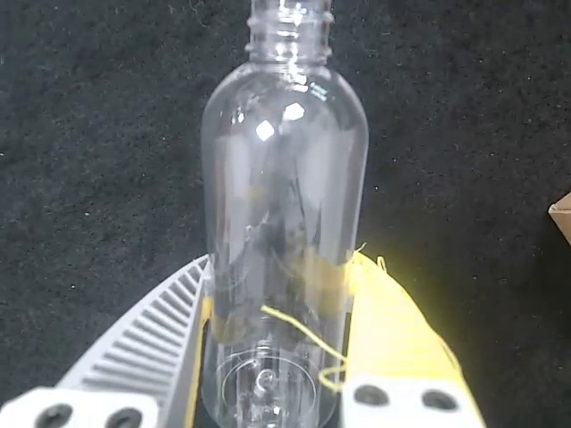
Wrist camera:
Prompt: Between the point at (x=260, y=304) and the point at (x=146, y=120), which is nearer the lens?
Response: The point at (x=260, y=304).

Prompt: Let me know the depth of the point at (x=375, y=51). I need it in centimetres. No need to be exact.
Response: Somewhere near 18 centimeters.

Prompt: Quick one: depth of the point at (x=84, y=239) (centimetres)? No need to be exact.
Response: 18 centimeters.

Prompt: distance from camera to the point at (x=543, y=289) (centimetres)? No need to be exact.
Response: Close to 18 centimeters.

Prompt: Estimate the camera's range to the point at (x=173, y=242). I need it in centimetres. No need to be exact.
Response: It's about 18 centimeters away.

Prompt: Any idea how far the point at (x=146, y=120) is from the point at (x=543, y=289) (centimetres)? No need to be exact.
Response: I get 19 centimeters.

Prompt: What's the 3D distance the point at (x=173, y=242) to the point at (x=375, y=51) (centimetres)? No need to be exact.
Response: My estimate is 12 centimeters.

